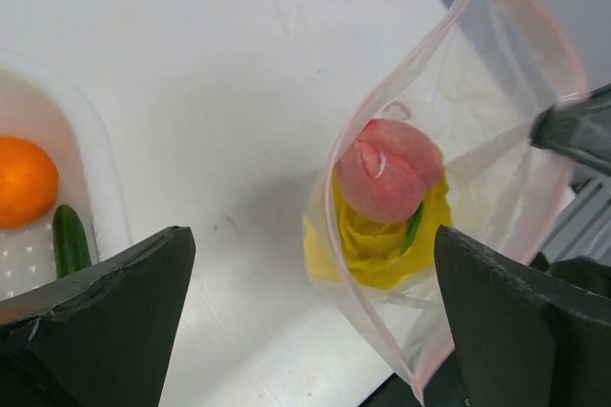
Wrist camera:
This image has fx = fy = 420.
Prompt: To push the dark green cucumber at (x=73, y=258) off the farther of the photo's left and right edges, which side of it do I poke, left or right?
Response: Left.

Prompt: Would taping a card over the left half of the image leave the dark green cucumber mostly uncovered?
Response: No.

